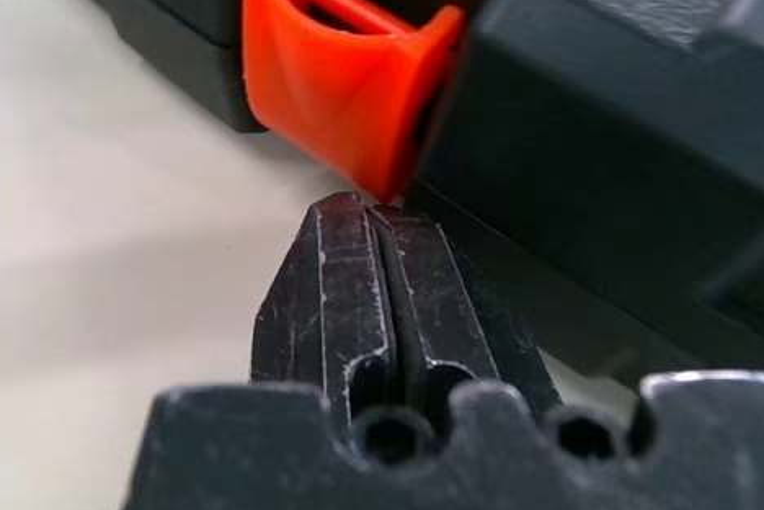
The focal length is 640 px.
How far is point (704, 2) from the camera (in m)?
0.064
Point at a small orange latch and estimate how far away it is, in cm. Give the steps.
Position in the image: (343, 89)
Edge pixels: (242, 8), (426, 108)
Apparent span = √((426 - 242)² + (108 - 8)²) = 209 px
Physical span ≈ 2.9 cm
Distance from the camera = focal length · physical span / apparent span = 640 · 2.9 / 209 = 8.9 cm
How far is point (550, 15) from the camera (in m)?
0.065
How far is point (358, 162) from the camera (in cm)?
9.1
